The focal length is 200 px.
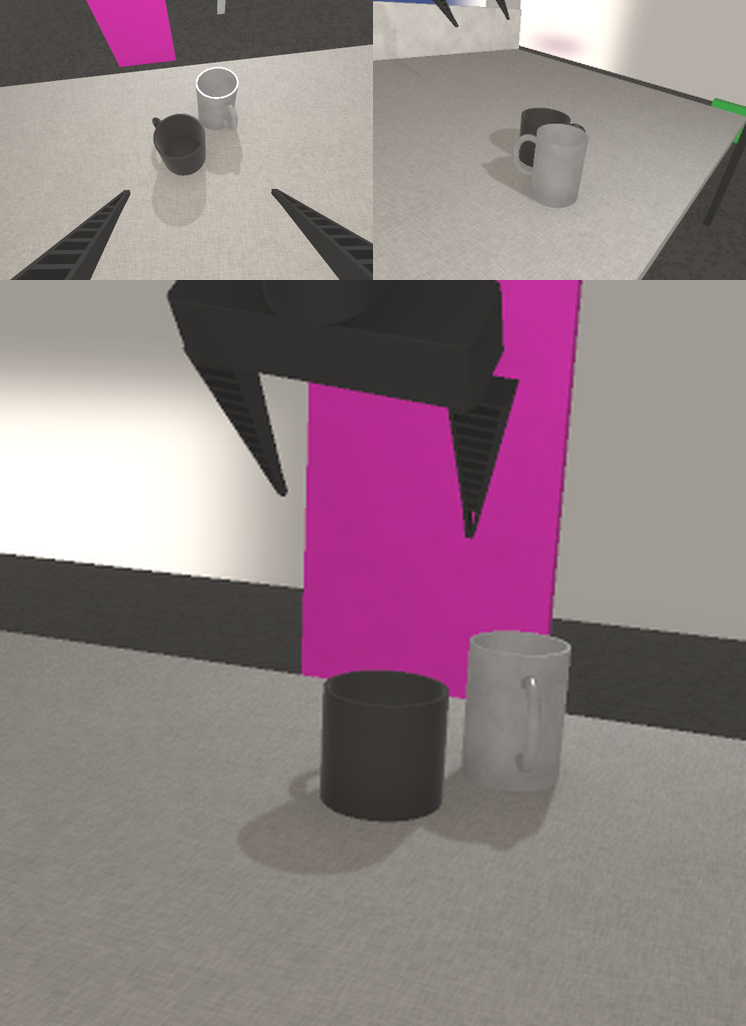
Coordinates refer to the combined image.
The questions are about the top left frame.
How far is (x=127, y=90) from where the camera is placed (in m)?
0.526

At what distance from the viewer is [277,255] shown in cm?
31.9

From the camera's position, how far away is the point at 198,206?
0.368m

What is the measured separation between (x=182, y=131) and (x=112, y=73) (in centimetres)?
167.9

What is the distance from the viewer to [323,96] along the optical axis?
0.453 m

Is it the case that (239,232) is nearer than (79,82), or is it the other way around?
(239,232)

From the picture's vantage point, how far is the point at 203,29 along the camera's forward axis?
200.2 centimetres

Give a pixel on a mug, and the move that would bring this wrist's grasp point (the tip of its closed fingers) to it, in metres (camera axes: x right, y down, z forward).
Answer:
(180, 143), offset (-0.025, -0.033, 0.276)

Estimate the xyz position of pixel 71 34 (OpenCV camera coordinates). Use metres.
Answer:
(-1.288, -1.182, 2.211)

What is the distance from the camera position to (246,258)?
32.1cm

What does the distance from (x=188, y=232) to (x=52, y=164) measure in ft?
1.101

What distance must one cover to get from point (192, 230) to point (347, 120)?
15.42 inches

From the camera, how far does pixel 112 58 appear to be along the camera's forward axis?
194.0 cm

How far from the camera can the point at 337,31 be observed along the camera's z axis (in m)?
1.783

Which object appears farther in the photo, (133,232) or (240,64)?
(240,64)

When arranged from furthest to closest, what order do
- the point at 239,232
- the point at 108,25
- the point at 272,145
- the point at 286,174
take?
1. the point at 108,25
2. the point at 272,145
3. the point at 286,174
4. the point at 239,232

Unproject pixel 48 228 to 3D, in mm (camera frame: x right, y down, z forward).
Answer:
(-263, 168, 377)

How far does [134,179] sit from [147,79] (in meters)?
0.277
